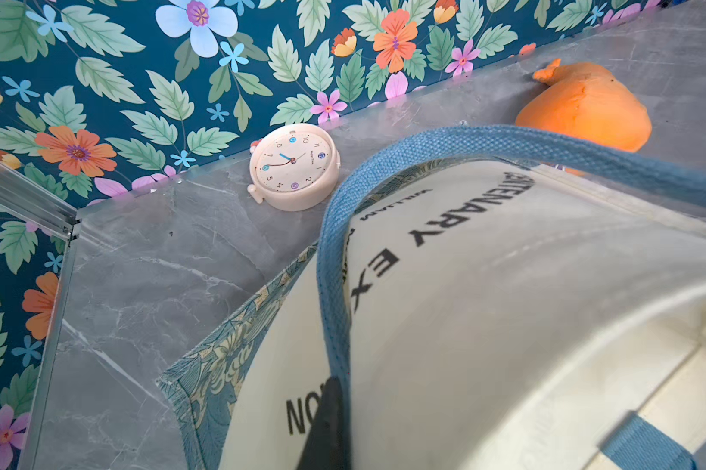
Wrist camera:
From the camera, how far is the orange plush toy (inches)? Tell me briefly.
Along the camera's viewing axis, the orange plush toy is 12.2 inches out.
Does the clock measure less than 3 inches from side to side?
No.
what is distance of the clock to the camera
Use inches. Tell me briefly.
Measured from the camera, the clock is 16.4 inches away.
